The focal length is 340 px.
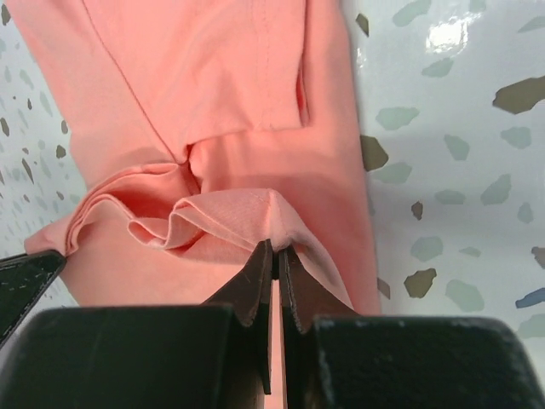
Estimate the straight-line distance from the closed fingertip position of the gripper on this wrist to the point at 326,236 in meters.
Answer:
0.033

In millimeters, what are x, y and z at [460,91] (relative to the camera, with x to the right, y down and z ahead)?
(69, -45, 126)

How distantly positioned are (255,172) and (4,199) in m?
0.384

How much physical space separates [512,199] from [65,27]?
0.881ft

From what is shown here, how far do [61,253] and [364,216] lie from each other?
0.194 meters

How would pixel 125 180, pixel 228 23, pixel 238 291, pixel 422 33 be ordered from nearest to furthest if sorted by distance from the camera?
pixel 238 291 < pixel 422 33 < pixel 228 23 < pixel 125 180

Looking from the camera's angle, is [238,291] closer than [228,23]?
Yes

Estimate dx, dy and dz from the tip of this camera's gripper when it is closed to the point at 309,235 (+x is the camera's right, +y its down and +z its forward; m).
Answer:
(0.014, -0.007, -0.009)

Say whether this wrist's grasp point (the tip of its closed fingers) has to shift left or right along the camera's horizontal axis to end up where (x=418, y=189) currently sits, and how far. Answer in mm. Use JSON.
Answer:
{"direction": "right", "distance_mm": 63}

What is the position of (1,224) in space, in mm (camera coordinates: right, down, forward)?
(-365, 19, 435)

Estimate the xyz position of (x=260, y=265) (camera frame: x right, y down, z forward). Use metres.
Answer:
(-0.006, 0.019, 0.112)

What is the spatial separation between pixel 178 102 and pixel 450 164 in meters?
0.142

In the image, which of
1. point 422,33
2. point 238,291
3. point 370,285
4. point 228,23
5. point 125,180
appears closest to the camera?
point 238,291

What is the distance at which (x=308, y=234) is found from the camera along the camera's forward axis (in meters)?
0.141

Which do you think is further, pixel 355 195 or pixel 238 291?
pixel 355 195

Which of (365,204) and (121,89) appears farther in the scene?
(121,89)

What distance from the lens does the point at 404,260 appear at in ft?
0.541

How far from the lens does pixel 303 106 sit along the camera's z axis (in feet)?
0.487

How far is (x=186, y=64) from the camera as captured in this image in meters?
0.173

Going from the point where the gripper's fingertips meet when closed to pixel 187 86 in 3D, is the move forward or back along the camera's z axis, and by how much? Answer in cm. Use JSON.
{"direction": "forward", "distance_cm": 2.9}

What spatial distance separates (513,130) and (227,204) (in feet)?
0.385

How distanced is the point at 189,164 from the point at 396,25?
5.10 inches

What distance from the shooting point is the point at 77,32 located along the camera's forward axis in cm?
21.1

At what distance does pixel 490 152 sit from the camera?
12.9 cm

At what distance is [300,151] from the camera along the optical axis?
0.161 m

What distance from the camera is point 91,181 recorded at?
25.1cm

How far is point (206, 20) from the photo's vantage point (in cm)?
15.8
